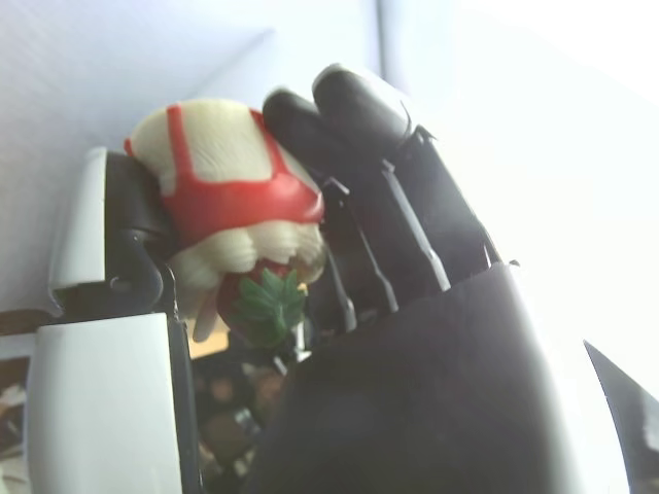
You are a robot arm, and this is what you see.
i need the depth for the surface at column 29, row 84 Roughly 206 millimeters.
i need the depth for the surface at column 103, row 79 Roughly 233 millimeters.
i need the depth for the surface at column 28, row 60 Roughly 196 millimeters.
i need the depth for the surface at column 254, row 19 Roughly 271 millimeters.
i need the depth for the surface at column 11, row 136 Roughly 222 millimeters.
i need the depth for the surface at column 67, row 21 Roughly 194 millimeters.
